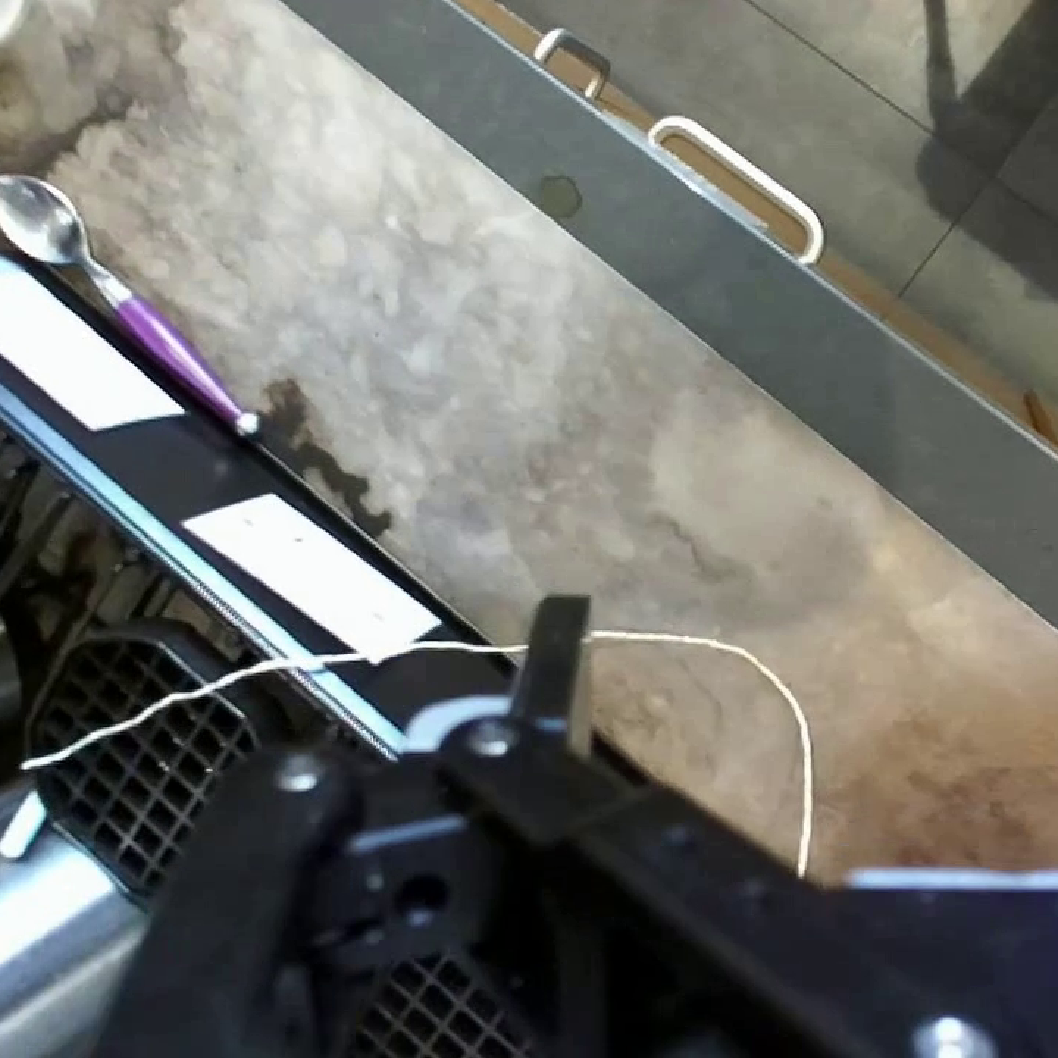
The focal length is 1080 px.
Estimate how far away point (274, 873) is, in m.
0.09
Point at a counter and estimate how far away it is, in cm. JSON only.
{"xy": [804, 346], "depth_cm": 41.9}
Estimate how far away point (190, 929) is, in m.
0.09
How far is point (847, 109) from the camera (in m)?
1.21
